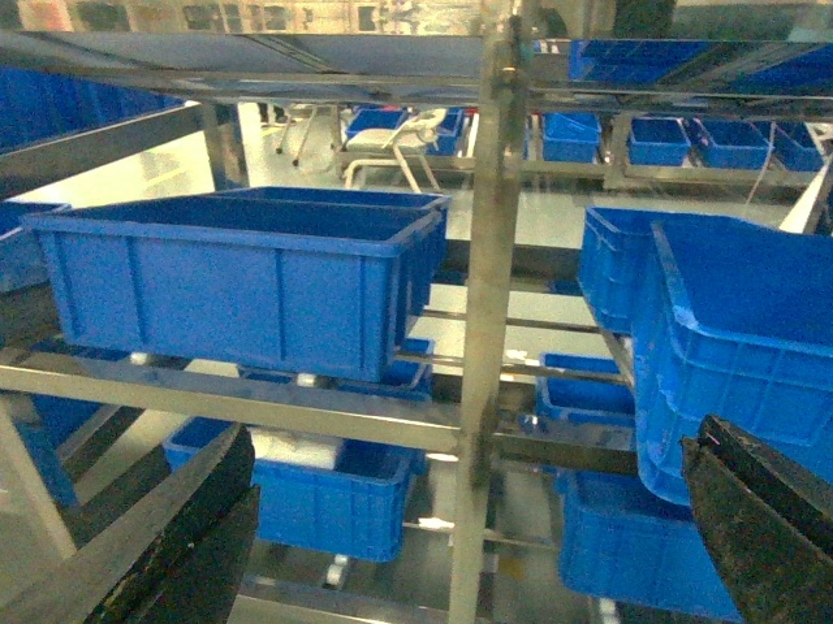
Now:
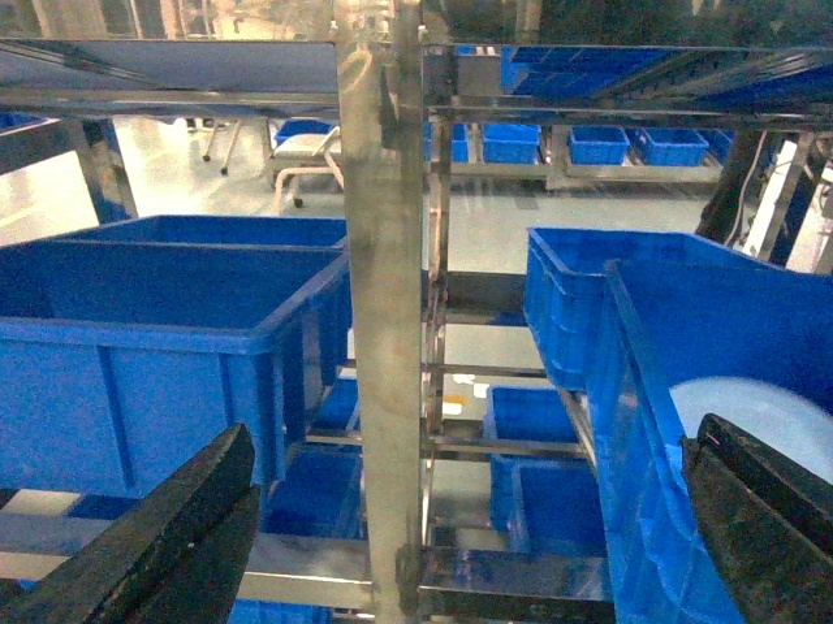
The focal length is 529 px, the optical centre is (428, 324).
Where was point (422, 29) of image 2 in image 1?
[533, 27]
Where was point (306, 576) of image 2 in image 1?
[412, 421]
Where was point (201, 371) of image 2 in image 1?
[344, 268]
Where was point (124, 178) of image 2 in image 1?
[242, 153]
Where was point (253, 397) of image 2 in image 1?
[379, 291]
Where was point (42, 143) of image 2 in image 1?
[182, 123]
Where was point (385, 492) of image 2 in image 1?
[479, 346]
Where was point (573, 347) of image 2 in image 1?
[620, 295]
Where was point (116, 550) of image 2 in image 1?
on the gripper
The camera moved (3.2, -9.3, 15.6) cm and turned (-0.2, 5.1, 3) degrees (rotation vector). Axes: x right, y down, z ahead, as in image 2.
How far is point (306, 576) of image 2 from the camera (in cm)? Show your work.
Same point in image 1: (412, 421)
Lens distortion: small
Without the rotation = (412, 421) rotated by (0.2, -5.1, -3) degrees = (370, 422)
Parallax in y = 422 - 576 = -154 px
Pixels from centre = 422 - 324 = 98 px
Depth = (focal length * move down - pixels from centre * move ahead) / parallax = (529 * (-9.3) - 98 * 15.6) / (-154) = (-4919.7 - 1528.8) / (-154) = -6448.5 / (-154) = 41.9 cm
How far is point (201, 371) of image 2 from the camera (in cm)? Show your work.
Same point in image 1: (344, 268)
Lens distortion: small
Without the rotation = (344, 268) rotated by (0.2, -5.1, -3) degrees = (292, 271)
Parallax in y = 271 - 371 = -100 px
Pixels from centre = 271 - 324 = -53 px
Depth = (focal length * move down - pixels from centre * move ahead) / parallax = (529 * (-9.3) - (-53) * 15.6) / (-100) = (-4919.7 - (-826.8)) / (-100) = -4092.9 / (-100) = 40.9 cm
